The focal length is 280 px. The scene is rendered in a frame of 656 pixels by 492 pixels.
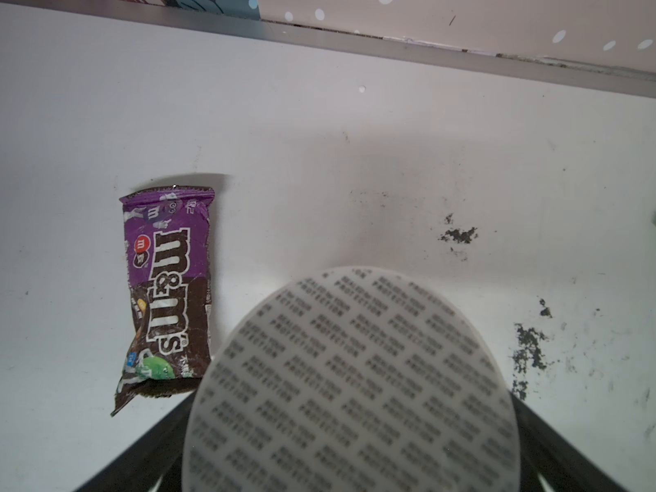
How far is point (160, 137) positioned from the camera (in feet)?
0.720

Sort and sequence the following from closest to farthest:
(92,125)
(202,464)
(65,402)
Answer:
(202,464) < (65,402) < (92,125)

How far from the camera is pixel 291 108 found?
0.223 m

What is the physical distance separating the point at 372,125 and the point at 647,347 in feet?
0.849

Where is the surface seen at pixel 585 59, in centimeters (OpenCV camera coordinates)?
(25.2, -17.0, 24.6)

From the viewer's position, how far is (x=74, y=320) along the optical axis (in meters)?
0.196

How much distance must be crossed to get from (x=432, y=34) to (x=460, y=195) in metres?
0.156

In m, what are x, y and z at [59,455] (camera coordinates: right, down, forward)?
(-0.160, 0.117, 0.181)

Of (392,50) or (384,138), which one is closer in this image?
(384,138)

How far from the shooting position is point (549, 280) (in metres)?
0.195

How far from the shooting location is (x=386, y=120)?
0.220 metres

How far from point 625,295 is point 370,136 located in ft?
0.746

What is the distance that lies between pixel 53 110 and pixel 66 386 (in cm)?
18.6

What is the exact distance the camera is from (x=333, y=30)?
0.859ft

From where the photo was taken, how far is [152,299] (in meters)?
0.174

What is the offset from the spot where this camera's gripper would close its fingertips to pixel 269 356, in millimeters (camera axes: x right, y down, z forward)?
(-23, -24, -25)

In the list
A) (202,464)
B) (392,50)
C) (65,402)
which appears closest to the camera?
(202,464)

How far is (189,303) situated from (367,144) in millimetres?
163

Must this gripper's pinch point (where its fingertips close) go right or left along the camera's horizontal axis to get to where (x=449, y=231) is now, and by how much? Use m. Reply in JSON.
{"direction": "right", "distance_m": 0.084}

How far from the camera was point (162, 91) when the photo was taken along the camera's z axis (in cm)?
22.7

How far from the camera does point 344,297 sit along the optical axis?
0.075 meters

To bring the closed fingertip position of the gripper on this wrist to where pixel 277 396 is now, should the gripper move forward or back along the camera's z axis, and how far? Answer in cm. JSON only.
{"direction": "back", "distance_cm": 2.9}

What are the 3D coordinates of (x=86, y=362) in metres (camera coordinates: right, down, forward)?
(-0.153, 0.069, 0.191)

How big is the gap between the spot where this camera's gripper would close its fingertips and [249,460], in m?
0.042

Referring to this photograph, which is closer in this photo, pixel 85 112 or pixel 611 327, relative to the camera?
pixel 611 327

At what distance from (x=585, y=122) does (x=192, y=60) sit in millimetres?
335
